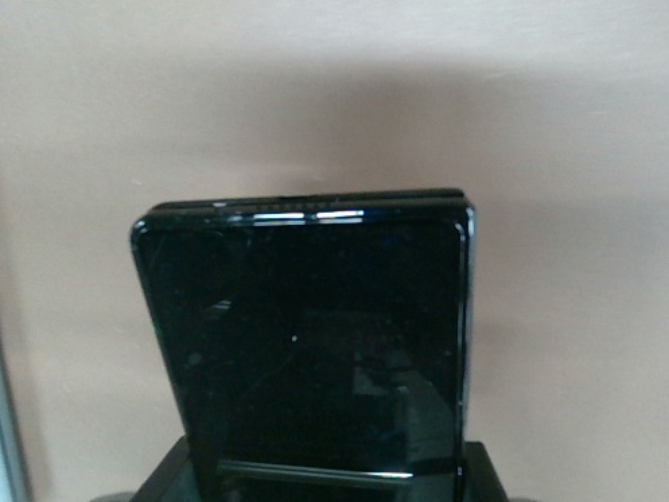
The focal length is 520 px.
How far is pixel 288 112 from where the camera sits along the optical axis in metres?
0.180

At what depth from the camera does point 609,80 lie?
0.159m

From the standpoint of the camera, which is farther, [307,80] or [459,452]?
[307,80]

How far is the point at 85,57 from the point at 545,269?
17.7 centimetres

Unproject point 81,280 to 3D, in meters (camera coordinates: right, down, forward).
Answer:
(-0.102, 0.012, 0.217)

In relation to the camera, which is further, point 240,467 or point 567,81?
point 567,81

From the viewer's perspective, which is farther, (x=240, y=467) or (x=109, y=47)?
(x=109, y=47)

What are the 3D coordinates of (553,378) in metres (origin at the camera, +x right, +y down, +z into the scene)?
(0.087, 0.051, 0.198)

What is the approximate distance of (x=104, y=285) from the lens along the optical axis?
21.6 cm

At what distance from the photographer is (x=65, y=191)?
0.671 ft

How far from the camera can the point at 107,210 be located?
0.670ft

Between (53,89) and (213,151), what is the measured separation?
6.0cm

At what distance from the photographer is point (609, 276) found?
18.1 cm

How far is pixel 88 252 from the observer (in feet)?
0.696

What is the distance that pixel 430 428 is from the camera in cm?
12.3

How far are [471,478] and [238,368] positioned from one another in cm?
6.3

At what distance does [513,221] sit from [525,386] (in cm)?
7.0
